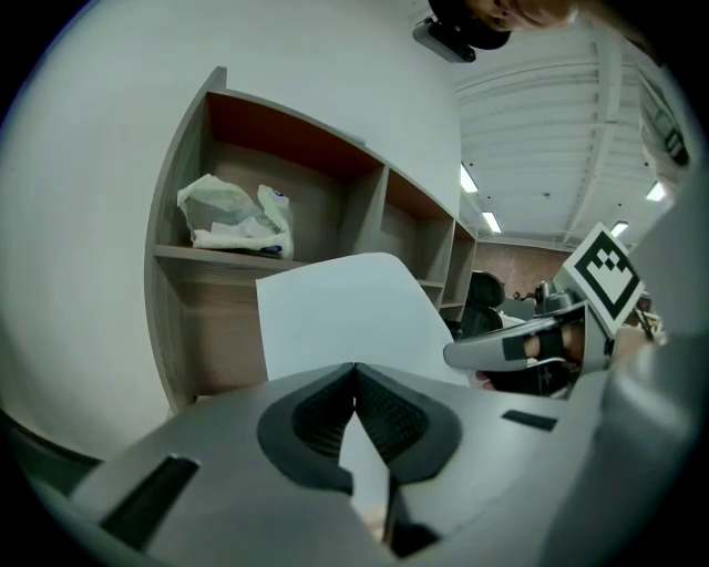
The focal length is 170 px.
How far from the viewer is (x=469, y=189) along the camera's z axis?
1.927 metres

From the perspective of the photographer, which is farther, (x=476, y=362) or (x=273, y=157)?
(x=273, y=157)

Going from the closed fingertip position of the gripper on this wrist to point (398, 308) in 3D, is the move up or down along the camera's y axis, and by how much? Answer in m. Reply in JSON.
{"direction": "up", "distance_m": 0.028}

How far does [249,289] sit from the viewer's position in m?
0.293

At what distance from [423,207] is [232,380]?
65.1 centimetres

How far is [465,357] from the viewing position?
122 millimetres

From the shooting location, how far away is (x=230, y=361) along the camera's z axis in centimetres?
29.0

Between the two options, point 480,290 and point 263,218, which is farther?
point 480,290

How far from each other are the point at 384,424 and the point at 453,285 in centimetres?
73.6

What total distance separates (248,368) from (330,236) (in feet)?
1.166

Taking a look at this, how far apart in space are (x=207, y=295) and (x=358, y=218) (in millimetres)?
323

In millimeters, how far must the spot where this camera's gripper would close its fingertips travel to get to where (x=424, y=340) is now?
78

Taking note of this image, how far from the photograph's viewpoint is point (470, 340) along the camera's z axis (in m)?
0.127

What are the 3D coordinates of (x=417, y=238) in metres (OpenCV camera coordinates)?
(0.218, -0.156, 0.550)

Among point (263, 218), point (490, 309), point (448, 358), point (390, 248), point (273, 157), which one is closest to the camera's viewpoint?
point (448, 358)

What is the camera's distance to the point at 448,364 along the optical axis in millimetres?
142

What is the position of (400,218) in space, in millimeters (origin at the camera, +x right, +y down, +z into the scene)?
(145, -204, 497)

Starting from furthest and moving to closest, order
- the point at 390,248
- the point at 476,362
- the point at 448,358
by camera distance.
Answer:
the point at 390,248, the point at 448,358, the point at 476,362

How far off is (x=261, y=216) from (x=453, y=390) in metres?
0.236

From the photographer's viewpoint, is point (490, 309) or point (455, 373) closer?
point (455, 373)

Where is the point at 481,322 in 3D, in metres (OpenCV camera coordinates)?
(0.589, 0.184, 0.655)

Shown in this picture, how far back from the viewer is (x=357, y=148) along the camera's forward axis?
230 millimetres

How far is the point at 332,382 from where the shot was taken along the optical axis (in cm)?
8.2

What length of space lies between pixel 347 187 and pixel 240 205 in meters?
0.260

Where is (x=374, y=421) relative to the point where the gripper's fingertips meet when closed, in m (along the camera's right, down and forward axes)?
(0.004, 0.025, -0.031)

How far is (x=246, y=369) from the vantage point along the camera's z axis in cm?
31.1

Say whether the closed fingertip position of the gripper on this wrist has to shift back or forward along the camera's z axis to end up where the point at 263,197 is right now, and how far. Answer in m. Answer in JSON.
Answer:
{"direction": "forward", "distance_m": 0.065}
